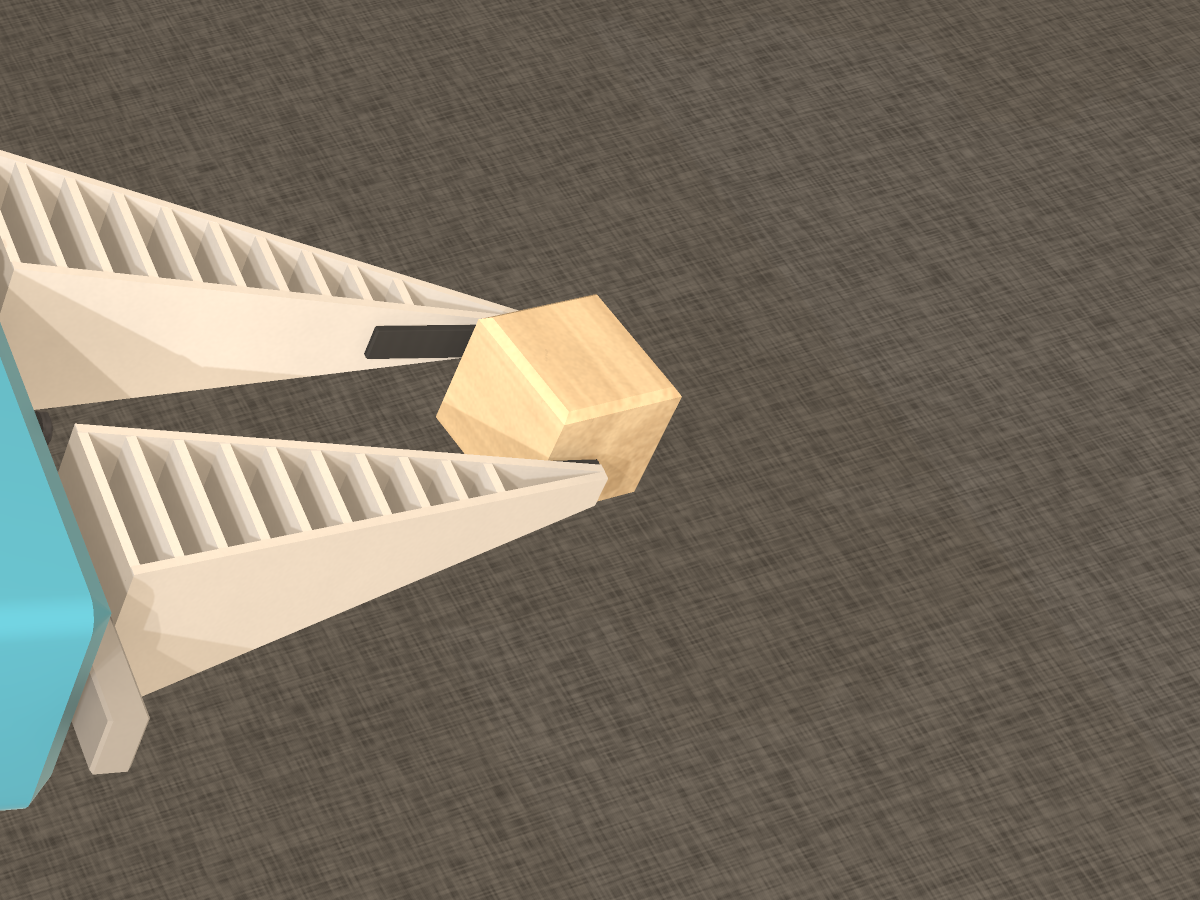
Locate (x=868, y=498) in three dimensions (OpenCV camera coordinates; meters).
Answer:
(0.129, 0.023, 1.618)

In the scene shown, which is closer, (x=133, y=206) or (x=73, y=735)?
(x=133, y=206)

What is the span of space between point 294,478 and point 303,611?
0.02 metres

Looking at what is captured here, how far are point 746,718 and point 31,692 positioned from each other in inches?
42.34

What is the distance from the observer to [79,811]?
1470mm

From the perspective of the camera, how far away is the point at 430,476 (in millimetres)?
507

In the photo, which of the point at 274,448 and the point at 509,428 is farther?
the point at 509,428

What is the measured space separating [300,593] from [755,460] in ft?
3.81

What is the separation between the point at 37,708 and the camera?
1.466 ft

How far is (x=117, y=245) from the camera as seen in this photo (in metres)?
0.51

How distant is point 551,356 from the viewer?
0.52m

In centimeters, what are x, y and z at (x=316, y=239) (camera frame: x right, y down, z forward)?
(-15.0, -11.1, 178.1)

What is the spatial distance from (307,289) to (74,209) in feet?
0.13

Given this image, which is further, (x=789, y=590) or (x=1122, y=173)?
(x=1122, y=173)

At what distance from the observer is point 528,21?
193.6 centimetres

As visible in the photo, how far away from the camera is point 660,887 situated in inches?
56.33

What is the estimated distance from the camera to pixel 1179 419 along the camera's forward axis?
5.442 feet
